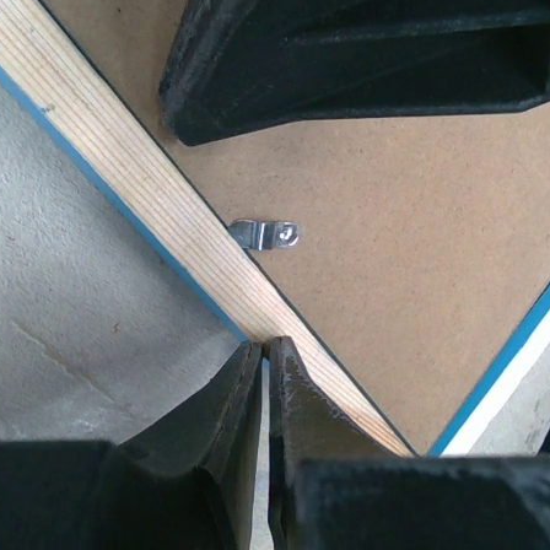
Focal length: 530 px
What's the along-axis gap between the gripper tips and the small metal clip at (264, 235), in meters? 0.022 meters
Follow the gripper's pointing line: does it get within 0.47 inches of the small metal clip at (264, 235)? no
